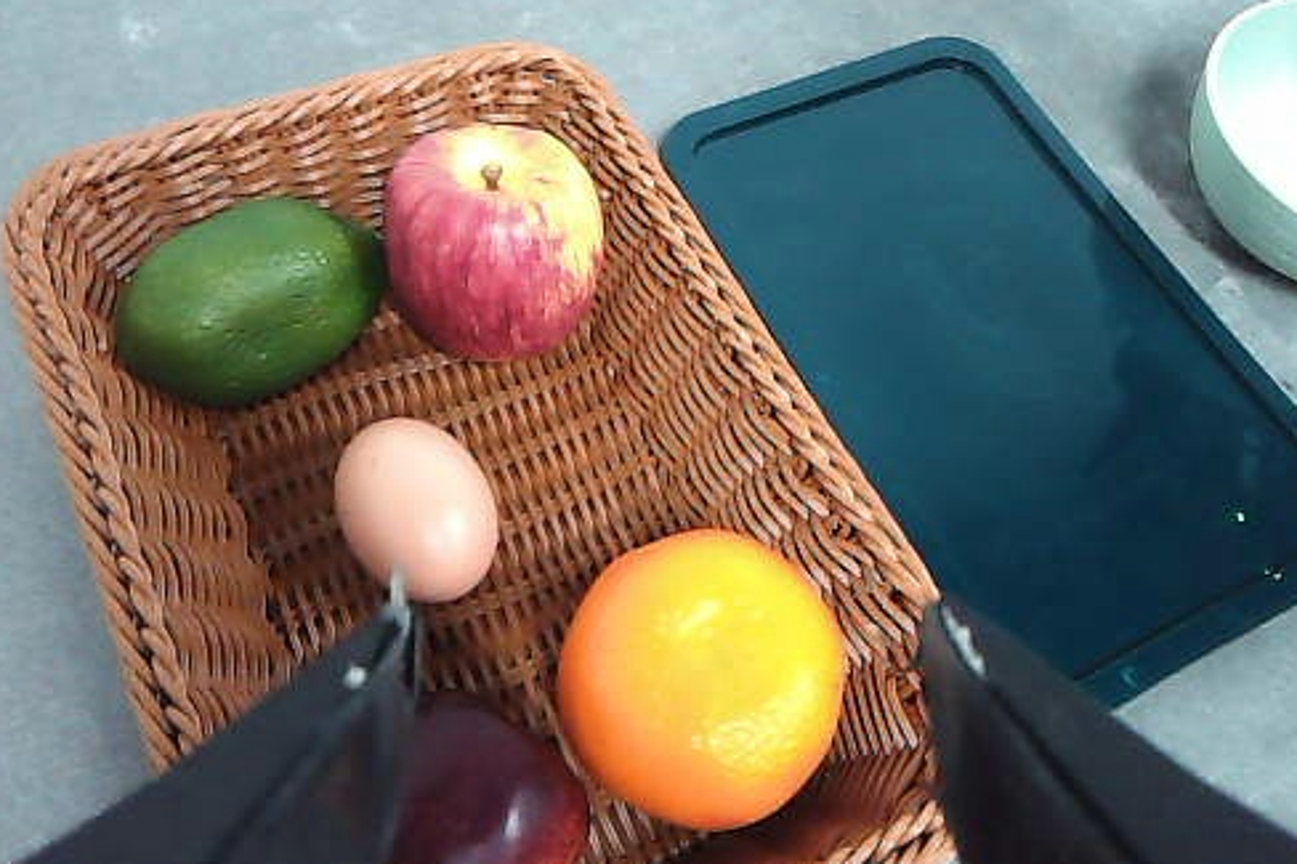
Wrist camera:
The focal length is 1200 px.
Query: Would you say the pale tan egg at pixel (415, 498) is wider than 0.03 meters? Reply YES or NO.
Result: YES
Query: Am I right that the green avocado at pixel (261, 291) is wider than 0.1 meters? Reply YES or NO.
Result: NO
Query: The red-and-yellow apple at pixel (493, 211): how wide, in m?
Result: roughly 0.066 meters
